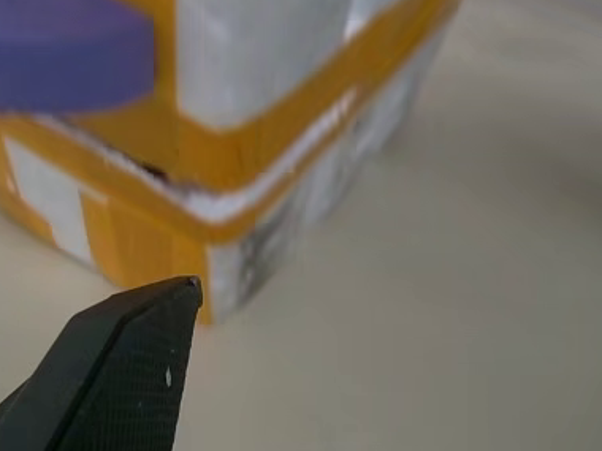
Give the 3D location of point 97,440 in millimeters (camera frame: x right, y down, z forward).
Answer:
(-21, 23, 67)

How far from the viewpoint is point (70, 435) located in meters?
0.062

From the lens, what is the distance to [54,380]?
68 millimetres

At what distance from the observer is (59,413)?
63 millimetres

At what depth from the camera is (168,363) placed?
0.290 ft

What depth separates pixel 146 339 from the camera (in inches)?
3.19

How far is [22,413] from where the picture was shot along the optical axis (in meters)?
0.065

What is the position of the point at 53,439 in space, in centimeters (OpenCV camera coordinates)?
(-2.4, 2.1, 6.1)

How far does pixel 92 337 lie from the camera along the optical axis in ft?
0.245

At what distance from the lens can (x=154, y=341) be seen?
0.084 m

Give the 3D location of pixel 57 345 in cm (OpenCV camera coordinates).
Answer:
(-2.8, 1.4, 7.5)

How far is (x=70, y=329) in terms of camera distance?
78 millimetres
